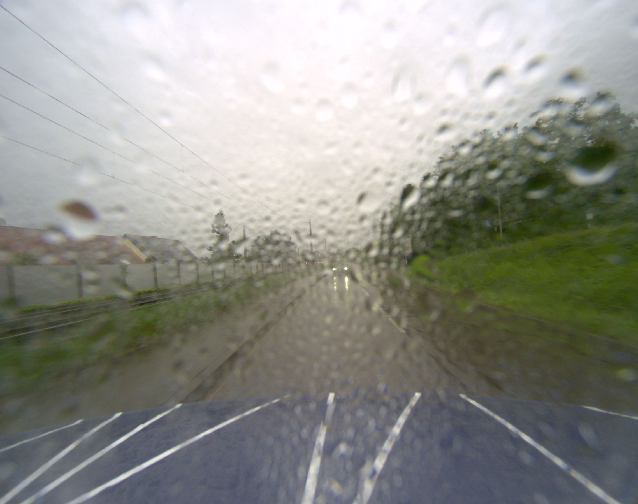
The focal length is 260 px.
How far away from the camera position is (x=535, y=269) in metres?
8.75

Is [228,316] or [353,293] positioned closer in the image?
[228,316]

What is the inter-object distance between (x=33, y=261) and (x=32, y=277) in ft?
33.8

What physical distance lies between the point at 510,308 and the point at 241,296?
8870 millimetres

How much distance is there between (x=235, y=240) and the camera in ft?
165

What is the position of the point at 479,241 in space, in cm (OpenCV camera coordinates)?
(1770, -111, 2716)

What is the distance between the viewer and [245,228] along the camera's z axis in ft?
120

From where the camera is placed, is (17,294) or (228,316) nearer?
(228,316)

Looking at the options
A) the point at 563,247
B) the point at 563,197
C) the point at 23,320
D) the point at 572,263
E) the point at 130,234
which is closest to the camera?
the point at 572,263

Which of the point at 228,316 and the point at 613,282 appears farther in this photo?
the point at 228,316

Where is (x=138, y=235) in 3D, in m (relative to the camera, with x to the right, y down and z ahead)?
(-27.62, -2.45, 40.93)

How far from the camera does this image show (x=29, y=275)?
10971 millimetres

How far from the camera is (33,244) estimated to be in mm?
25281

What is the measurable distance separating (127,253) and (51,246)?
7.55 metres

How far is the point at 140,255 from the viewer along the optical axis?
1528 inches

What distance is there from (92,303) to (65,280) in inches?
57.9

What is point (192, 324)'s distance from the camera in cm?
661

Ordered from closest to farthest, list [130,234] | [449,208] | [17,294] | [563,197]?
[17,294] → [563,197] → [449,208] → [130,234]

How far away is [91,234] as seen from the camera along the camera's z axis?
32405 mm

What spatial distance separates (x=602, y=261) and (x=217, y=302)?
37.5ft

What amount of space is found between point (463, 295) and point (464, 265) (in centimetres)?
220

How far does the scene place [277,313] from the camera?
7943 mm

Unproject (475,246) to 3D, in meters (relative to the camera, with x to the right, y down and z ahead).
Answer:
(17.92, -0.63, 28.16)
